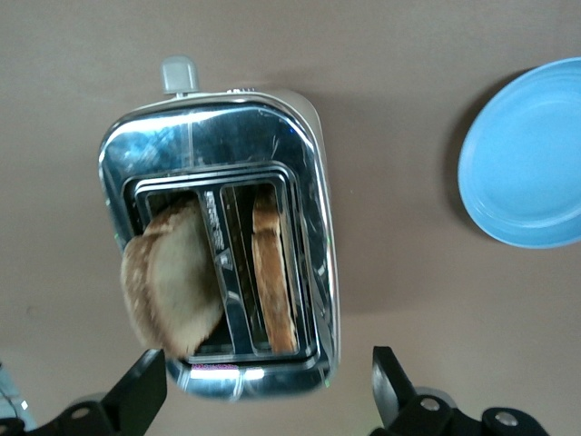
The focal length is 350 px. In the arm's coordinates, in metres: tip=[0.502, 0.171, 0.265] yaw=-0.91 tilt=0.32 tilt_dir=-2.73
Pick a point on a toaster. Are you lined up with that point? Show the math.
Toaster: at (209, 145)
Where the gripper would land: (283, 290)
Gap right in the picture ≈ -0.047 m
Gap up in the picture ≈ 0.081 m
Picture right, in the arm's axes = (cos(yaw), sin(yaw)) = (cos(-0.91), sin(-0.91)) = (0.614, -0.790)
Picture up, in the arm's axes = (-sin(yaw), cos(yaw)) = (0.790, 0.614)
Move = gap right × picture right + gap up × picture up = -0.047 × (0.614, -0.790) + 0.081 × (0.790, 0.614) = (0.035, 0.087) m
Goal = tip + move = (0.502, 0.171) + (0.035, 0.087) = (0.537, 0.258) m
Length of the move = √(0.035² + 0.087²) = 0.094 m
Lined up (within 0.02 m)? 0.094 ≥ 0.02, so no
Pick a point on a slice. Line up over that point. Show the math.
Slice: at (170, 285)
Where the gripper would land: (283, 290)
Gap right in the picture ≈ -0.075 m
Gap up in the picture ≈ -0.004 m
Picture right, in the arm's axes = (cos(yaw), sin(yaw)) = (cos(-0.91), sin(-0.91)) = (0.614, -0.790)
Picture up, in the arm's axes = (-sin(yaw), cos(yaw)) = (0.790, 0.614)
Move = gap right × picture right + gap up × picture up = -0.075 × (0.614, -0.790) + (-0.004) × (0.790, 0.614) = (-0.049, 0.057) m
Goal = tip + move = (0.502, 0.171) + (-0.049, 0.057) = (0.453, 0.228) m
Length of the move = √((-0.049)² + 0.057²) = 0.075 m
Already lined up (within 0.02 m)? 0.075 ≥ 0.02, so no
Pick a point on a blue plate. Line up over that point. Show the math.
Blue plate: at (519, 168)
Where the gripper would land: (283, 290)
Gap right in the picture ≈ 0.240 m
Gap up in the picture ≈ 0.022 m
Picture right, in the arm's axes = (cos(yaw), sin(yaw)) = (cos(-0.91), sin(-0.91)) = (0.614, -0.790)
Picture up, in the arm's axes = (-sin(yaw), cos(yaw)) = (0.790, 0.614)
Move = gap right × picture right + gap up × picture up = 0.240 × (0.614, -0.790) + 0.022 × (0.790, 0.614) = (0.165, -0.176) m
Goal = tip + move = (0.502, 0.171) + (0.165, -0.176) = (0.667, -0.005) m
Length of the move = √(0.165² + (-0.176)²) = 0.241 m
Already lined up (within 0.02 m)? 0.241 ≥ 0.02, so no
